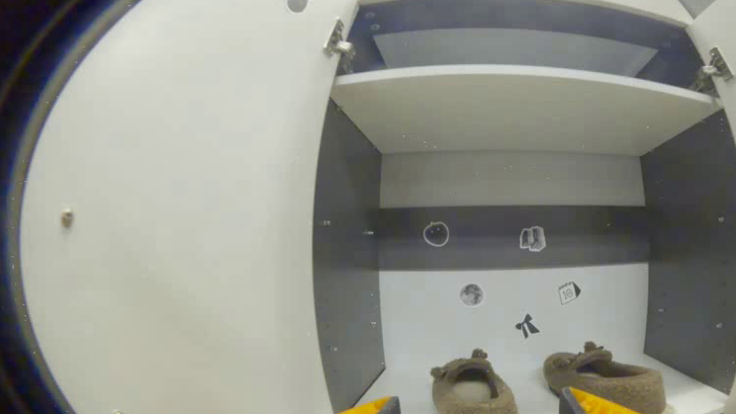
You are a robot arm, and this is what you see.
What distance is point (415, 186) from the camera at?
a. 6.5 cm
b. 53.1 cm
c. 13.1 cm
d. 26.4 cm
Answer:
b
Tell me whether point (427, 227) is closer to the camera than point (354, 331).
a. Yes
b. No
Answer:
b
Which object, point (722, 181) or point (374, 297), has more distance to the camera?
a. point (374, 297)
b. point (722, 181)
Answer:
a
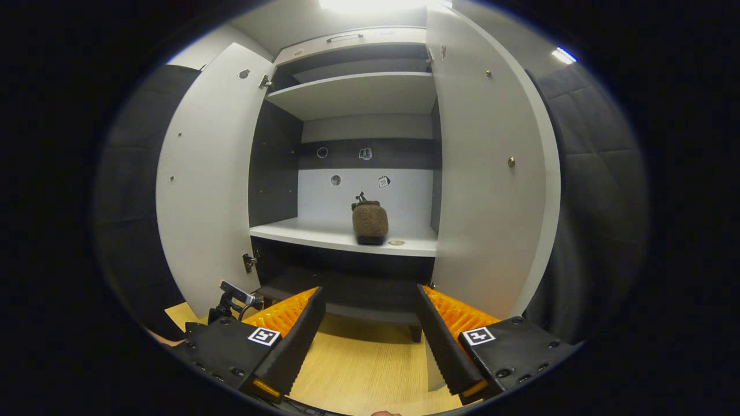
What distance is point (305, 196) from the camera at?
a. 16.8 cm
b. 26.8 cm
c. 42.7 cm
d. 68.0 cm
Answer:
d
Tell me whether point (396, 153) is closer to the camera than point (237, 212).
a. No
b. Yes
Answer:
a
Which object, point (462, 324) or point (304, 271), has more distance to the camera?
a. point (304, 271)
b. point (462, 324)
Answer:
a
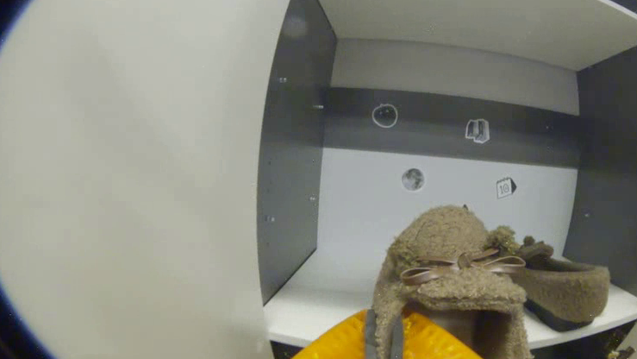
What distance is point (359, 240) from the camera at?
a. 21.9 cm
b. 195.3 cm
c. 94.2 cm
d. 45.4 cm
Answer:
d
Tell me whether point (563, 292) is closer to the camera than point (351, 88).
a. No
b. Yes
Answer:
b
